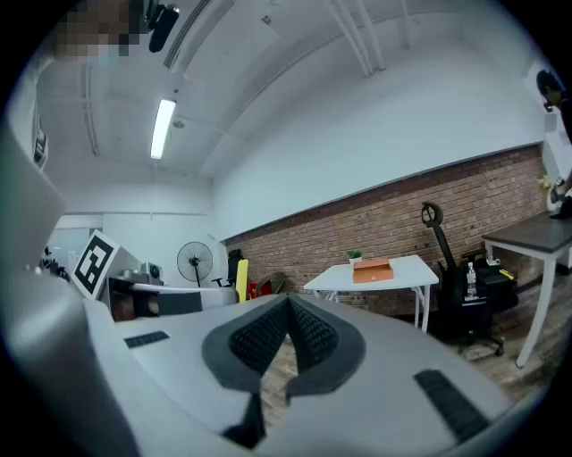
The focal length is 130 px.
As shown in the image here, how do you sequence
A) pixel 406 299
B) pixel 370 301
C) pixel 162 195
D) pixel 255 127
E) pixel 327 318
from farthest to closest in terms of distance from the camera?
pixel 162 195 > pixel 255 127 > pixel 370 301 > pixel 406 299 > pixel 327 318

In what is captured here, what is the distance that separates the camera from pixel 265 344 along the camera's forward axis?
69 mm

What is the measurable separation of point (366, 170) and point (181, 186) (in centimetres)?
388.0

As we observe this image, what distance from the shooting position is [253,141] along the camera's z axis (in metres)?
2.26

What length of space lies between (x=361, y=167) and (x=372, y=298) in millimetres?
1399

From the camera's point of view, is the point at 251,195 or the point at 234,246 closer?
the point at 251,195

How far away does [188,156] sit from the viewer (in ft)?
8.07

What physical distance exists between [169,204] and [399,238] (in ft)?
13.79

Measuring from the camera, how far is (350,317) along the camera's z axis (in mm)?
65

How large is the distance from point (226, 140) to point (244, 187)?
1.08 metres

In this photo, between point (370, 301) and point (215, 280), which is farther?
point (215, 280)

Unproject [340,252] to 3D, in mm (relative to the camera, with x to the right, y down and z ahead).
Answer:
(602, 274, 1471)

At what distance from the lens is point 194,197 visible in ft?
10.03

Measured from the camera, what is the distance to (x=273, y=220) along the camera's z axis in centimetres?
194.9

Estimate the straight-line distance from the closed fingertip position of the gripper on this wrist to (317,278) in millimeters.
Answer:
1041

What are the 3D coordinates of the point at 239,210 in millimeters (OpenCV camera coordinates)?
(-935, -351, 2539)

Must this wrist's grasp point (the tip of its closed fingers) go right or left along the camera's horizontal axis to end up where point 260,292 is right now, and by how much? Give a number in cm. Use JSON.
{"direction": "left", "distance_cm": 41.4}

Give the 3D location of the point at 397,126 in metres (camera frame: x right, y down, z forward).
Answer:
(1.067, -0.990, 0.905)

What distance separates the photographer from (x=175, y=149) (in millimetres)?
2121

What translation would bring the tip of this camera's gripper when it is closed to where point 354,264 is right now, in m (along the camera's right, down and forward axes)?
(0.507, 0.219, 0.823)

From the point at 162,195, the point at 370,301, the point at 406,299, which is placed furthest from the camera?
the point at 162,195

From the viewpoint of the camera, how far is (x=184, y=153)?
2323 mm

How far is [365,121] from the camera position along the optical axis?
3.603ft

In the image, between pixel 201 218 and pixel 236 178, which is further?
pixel 201 218

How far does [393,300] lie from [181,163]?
4575mm

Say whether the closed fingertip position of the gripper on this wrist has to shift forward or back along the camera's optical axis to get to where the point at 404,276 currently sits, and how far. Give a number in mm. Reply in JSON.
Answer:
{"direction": "forward", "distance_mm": 508}

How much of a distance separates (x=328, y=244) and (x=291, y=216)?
650 mm
